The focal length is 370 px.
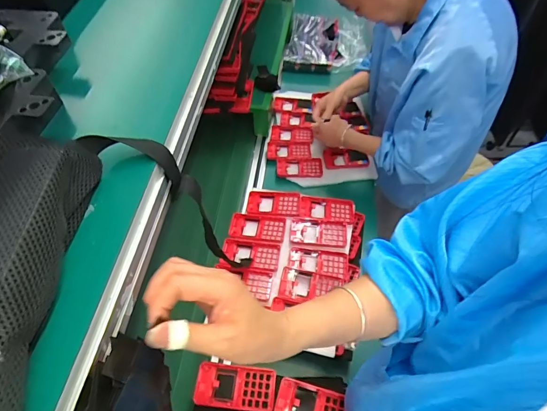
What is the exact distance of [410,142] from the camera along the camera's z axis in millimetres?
820

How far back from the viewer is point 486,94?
2.562 feet

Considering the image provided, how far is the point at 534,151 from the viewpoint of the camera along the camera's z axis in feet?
1.116

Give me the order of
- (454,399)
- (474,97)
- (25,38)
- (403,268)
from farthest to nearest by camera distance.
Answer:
1. (474,97)
2. (25,38)
3. (403,268)
4. (454,399)

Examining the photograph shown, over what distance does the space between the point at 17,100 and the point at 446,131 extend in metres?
0.749

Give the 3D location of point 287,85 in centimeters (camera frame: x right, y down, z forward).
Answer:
(4.8, -41.9, 129.0)

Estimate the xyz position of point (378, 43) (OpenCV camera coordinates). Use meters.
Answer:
(0.297, -0.458, 1.045)

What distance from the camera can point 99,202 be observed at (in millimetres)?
418

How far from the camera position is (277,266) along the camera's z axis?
0.781 meters

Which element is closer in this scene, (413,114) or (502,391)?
(502,391)

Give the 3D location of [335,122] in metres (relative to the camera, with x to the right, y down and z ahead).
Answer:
(0.167, -0.227, 1.006)

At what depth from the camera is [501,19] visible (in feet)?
2.362

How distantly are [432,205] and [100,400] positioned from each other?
0.384 meters

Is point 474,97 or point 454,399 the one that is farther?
point 474,97

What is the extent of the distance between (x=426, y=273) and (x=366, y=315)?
79 millimetres

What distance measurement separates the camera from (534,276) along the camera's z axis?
27.2cm

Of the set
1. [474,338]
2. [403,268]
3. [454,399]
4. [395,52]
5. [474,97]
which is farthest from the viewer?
[395,52]

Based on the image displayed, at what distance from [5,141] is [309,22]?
1427 millimetres

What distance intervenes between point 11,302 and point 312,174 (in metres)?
0.824

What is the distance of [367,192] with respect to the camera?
105.8cm

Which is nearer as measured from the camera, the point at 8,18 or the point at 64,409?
the point at 64,409

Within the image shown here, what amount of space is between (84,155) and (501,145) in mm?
2352

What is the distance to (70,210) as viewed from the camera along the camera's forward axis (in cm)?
32.9
